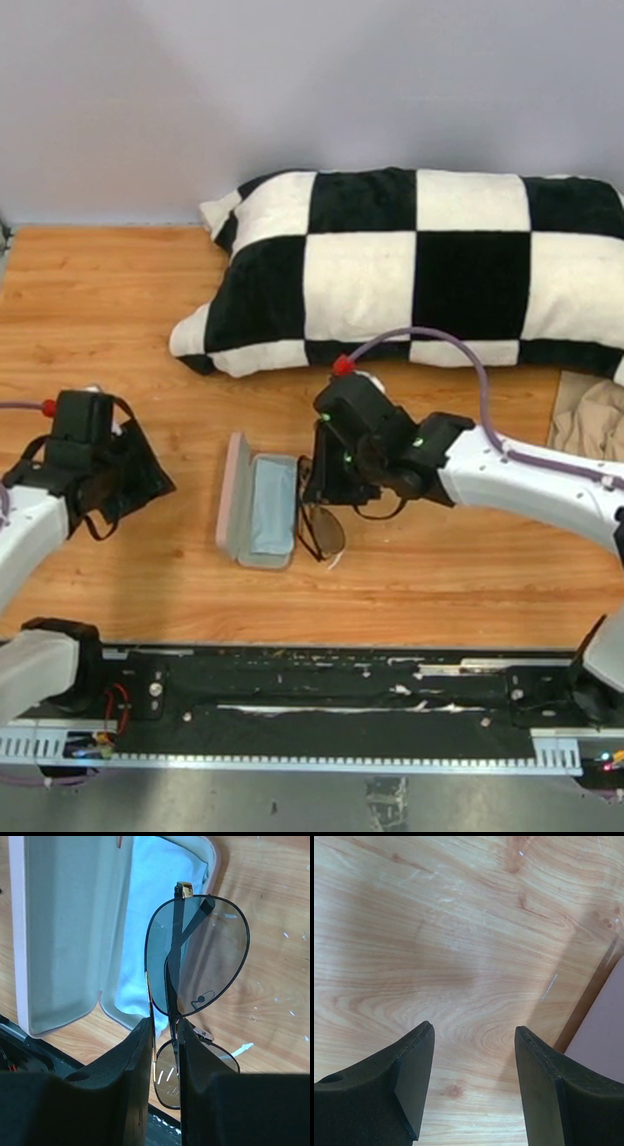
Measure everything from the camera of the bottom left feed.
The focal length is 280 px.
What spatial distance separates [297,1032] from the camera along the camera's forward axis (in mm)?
188

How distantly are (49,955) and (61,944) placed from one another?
12 mm

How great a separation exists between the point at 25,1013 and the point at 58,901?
0.081m

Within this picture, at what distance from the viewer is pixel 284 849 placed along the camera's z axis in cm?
15.5

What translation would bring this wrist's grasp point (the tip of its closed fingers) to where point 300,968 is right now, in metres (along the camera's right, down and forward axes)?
(0.088, -0.033, 0.023)

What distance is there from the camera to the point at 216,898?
140 millimetres

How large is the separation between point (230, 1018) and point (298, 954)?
7.0 centimetres

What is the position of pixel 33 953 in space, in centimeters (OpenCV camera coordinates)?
(-7.9, -2.5, 18.8)

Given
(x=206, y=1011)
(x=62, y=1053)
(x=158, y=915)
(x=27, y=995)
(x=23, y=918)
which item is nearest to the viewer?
(x=158, y=915)

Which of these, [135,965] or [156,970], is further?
[135,965]

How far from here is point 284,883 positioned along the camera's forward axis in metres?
0.161

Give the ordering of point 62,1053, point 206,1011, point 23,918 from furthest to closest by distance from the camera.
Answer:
point 62,1053 > point 206,1011 > point 23,918

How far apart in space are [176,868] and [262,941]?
75 mm

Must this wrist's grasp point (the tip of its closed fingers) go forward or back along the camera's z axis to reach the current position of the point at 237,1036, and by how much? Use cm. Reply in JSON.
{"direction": "forward", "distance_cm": 6.5}

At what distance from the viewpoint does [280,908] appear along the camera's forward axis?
16.7 centimetres

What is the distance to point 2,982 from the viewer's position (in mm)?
359

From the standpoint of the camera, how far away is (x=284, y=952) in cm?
17.4

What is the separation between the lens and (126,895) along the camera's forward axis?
0.683 ft

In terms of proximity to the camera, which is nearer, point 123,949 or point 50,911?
point 50,911

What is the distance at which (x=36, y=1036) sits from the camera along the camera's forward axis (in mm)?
217

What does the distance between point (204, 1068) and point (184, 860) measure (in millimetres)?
144

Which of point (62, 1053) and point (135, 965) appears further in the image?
point (62, 1053)

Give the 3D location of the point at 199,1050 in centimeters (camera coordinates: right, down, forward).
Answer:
(1.6, 2.1, 9.7)

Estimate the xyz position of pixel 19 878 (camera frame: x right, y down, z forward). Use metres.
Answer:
(-0.074, -0.062, 0.158)

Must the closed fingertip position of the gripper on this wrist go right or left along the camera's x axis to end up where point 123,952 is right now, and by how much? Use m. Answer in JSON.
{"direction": "left", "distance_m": 0.031}

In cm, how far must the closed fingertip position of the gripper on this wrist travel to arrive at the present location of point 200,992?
2.8

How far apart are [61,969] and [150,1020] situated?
0.360 feet
